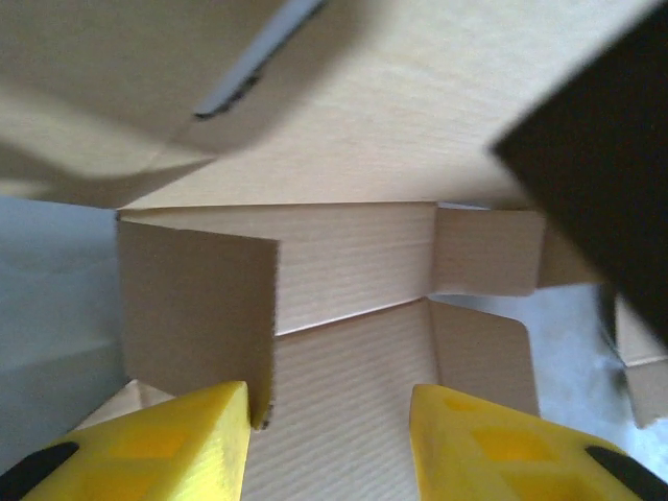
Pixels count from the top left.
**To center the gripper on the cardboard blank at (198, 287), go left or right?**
left

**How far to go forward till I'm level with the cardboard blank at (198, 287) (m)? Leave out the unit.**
0.012

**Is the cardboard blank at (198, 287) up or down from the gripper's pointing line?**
up

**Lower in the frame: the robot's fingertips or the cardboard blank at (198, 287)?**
the robot's fingertips

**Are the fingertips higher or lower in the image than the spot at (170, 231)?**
lower

